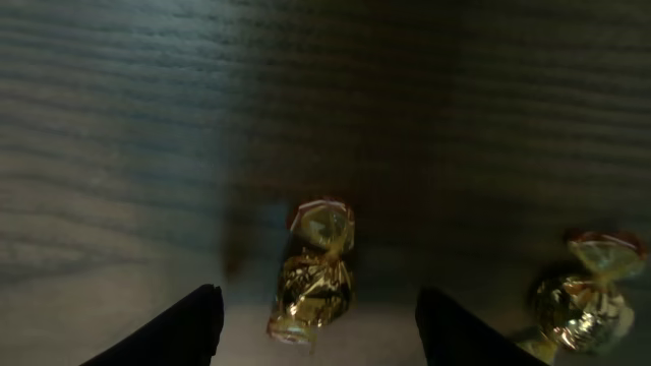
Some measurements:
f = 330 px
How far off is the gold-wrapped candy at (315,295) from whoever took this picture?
Its depth is about 9.2 cm.
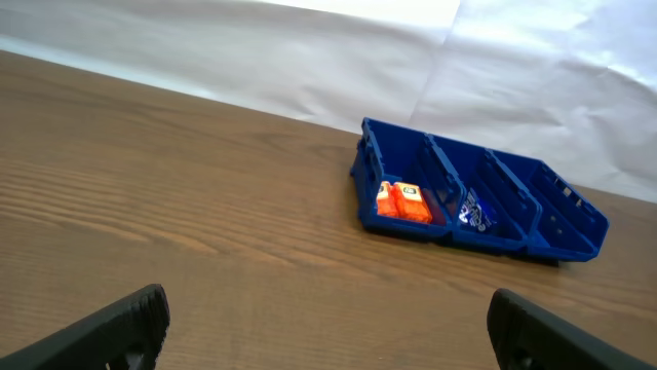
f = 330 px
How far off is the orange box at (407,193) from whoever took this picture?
Its depth is about 41.9 cm.
